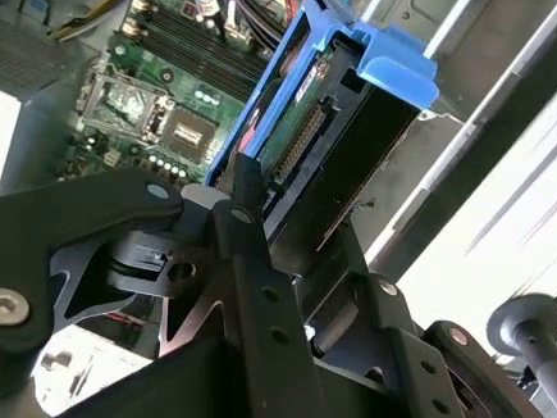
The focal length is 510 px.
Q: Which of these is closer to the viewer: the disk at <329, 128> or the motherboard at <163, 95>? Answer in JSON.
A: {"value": "disk"}
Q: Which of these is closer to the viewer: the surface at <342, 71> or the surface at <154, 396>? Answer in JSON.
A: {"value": "surface at <154, 396>"}
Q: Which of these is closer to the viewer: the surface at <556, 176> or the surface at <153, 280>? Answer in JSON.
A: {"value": "surface at <153, 280>"}
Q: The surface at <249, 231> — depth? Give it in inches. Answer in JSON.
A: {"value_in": 4.4}
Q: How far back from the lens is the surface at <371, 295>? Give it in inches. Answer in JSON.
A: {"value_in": 4.7}
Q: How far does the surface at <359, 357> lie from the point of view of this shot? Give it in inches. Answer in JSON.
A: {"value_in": 4.3}
